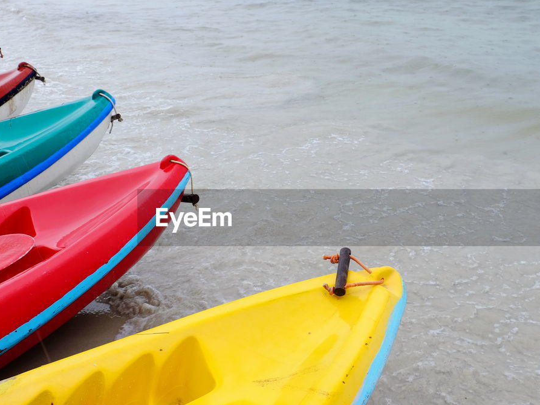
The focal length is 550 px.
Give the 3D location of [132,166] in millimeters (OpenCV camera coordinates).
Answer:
(-1307, -341, 5251)

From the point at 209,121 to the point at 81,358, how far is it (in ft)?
15.2

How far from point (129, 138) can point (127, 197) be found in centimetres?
302

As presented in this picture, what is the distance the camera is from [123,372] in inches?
80.4

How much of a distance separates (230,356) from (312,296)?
1.44 ft

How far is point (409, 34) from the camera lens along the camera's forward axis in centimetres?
1013

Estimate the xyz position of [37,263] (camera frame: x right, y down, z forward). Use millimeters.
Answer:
(-1173, 307, 2761)

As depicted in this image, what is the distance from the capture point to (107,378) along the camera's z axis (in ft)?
6.56

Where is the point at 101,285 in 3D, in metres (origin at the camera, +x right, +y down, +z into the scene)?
(-0.86, 0.42, 2.78)

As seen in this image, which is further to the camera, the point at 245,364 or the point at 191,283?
the point at 191,283

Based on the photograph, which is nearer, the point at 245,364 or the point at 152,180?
the point at 245,364

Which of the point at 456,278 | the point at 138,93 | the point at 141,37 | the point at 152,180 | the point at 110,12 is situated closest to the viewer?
the point at 152,180

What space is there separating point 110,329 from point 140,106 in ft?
14.1

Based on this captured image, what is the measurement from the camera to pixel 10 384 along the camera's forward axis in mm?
1875

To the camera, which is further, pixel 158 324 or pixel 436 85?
pixel 436 85

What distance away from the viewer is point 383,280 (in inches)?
92.9

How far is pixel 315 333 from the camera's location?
2224 millimetres

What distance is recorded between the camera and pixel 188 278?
3.64 meters

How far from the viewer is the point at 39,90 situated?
750cm

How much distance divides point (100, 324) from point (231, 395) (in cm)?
133

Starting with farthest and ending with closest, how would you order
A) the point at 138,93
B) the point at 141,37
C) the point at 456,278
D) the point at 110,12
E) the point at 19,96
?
the point at 110,12, the point at 141,37, the point at 138,93, the point at 19,96, the point at 456,278

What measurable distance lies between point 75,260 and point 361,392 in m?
1.44

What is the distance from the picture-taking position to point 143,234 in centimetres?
291
